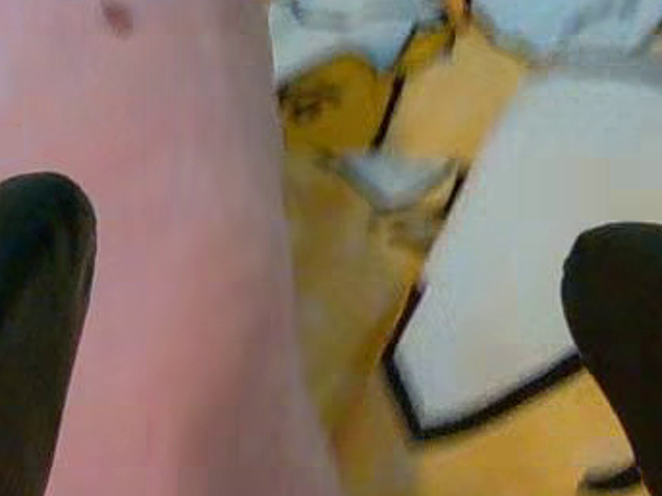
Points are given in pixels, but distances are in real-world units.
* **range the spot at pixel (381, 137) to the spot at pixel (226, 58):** 15.8 centimeters
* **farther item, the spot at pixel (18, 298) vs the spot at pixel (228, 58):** the spot at pixel (228, 58)
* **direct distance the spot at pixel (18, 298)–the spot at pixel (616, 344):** 6.9 centimeters
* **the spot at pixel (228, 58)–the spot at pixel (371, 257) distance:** 9.5 centimeters
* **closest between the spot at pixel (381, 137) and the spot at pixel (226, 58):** the spot at pixel (226, 58)
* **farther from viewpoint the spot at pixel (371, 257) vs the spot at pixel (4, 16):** the spot at pixel (371, 257)
